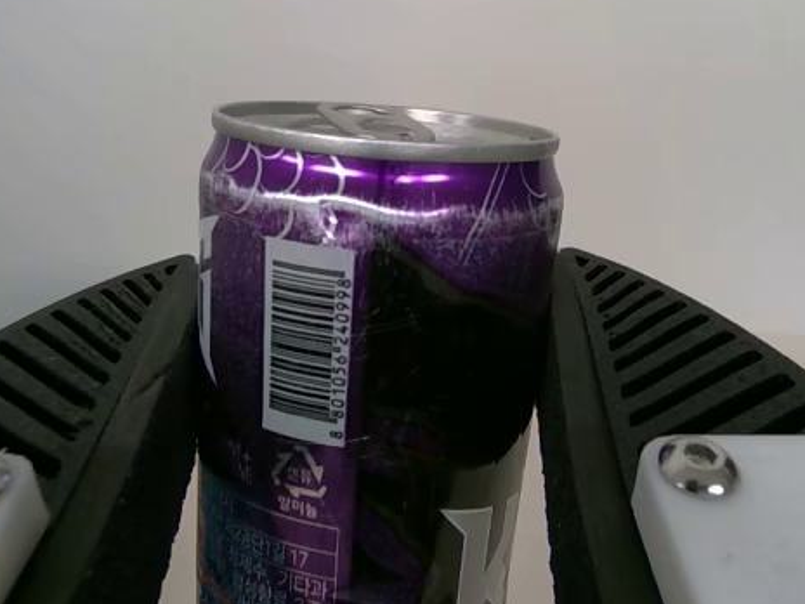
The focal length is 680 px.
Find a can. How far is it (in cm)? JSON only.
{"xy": [387, 380], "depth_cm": 9.0}
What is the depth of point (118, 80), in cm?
28.7
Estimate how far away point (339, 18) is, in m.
0.273
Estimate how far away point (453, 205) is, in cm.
8.7
